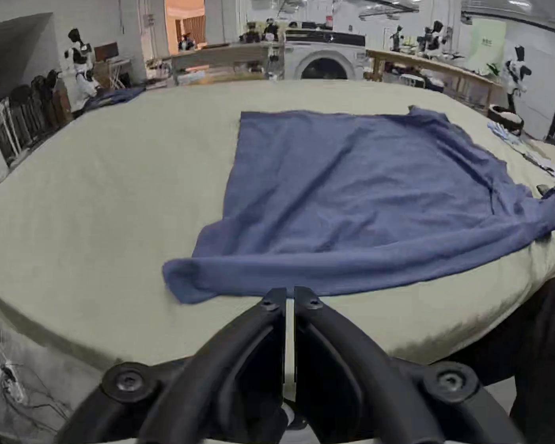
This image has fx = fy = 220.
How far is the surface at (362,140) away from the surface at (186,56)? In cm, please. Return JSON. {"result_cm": 147.2}
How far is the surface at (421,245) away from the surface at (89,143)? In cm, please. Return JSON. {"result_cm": 75.8}
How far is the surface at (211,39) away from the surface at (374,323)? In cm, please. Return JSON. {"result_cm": 667.9}
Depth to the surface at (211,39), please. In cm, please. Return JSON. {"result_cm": 442.1}
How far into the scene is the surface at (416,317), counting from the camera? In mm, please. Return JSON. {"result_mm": 178}
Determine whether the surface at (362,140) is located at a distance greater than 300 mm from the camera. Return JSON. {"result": true}
